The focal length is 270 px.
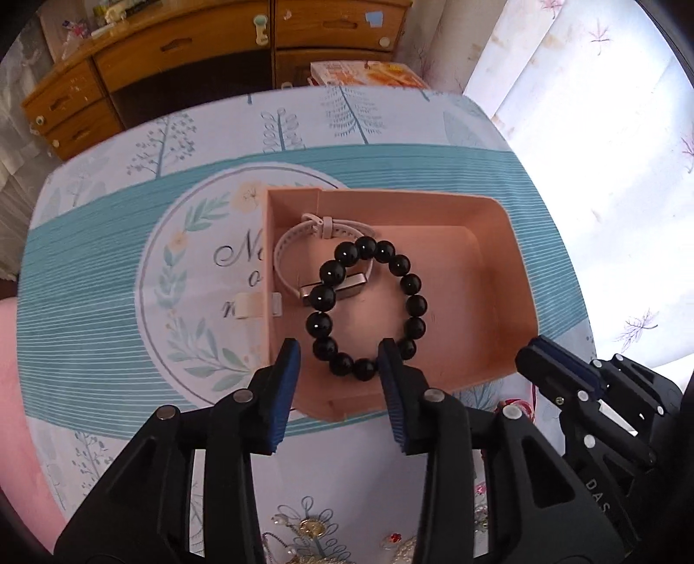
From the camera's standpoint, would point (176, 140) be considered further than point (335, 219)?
Yes

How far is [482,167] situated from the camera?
0.25 meters

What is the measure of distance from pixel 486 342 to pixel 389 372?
5.09 inches

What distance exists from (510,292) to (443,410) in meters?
0.15

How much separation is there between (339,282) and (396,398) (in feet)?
0.26

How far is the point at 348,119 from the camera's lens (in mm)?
247

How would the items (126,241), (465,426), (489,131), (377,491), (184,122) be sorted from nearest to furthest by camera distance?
(465,426)
(377,491)
(126,241)
(184,122)
(489,131)

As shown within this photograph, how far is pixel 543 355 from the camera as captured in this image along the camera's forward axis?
105 millimetres

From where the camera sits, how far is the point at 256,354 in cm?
16.3

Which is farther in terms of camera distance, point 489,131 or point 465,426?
point 489,131

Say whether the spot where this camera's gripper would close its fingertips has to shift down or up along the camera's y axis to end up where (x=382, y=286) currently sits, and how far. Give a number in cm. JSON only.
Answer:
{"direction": "up", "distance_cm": 2.5}

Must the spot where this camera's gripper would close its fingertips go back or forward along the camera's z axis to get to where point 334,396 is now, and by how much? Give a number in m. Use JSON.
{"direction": "forward", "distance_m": 0.025}

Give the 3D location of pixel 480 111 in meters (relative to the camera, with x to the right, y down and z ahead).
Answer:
(0.205, -0.236, 0.299)

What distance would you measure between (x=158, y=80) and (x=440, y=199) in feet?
2.56

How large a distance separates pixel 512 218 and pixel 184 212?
311 millimetres

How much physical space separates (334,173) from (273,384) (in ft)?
0.60

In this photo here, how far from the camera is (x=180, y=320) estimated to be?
163 millimetres

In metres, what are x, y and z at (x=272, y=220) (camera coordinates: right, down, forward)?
(-0.042, -0.032, 0.159)

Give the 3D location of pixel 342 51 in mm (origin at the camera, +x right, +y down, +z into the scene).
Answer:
(6, -584, 528)

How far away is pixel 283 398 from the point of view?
0.08 metres

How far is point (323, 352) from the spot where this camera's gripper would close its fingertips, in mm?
22

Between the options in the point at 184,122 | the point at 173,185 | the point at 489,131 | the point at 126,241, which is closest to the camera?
the point at 126,241

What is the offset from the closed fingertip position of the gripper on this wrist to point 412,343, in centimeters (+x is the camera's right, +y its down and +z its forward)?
(4.7, 1.1, 3.4)

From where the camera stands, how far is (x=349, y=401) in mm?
144

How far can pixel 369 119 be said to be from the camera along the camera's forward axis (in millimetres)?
252

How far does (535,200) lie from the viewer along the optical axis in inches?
9.81

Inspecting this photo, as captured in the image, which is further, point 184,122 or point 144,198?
point 184,122
